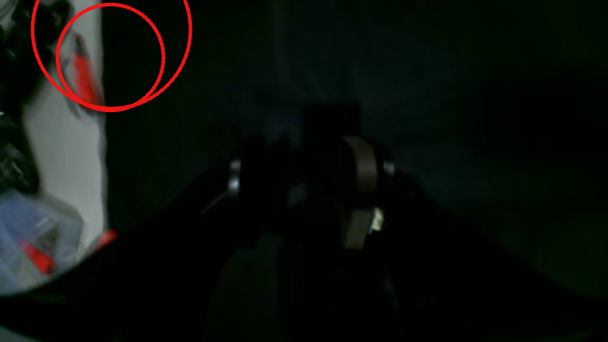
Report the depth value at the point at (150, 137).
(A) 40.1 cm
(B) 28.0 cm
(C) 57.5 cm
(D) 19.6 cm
(B) 28.0 cm
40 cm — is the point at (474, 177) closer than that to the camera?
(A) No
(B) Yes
(B) Yes
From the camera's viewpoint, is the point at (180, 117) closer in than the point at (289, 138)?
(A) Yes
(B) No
(B) No
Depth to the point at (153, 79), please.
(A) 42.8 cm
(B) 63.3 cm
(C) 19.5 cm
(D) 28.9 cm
(D) 28.9 cm
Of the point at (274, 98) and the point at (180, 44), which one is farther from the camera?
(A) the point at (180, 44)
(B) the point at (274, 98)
(A) the point at (180, 44)
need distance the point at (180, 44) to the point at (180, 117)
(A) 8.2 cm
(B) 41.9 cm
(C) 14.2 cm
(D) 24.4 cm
(A) 8.2 cm
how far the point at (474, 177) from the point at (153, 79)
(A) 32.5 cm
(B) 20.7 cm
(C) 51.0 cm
(A) 32.5 cm
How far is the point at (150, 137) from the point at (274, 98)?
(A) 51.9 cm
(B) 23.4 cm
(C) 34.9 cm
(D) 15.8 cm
(D) 15.8 cm
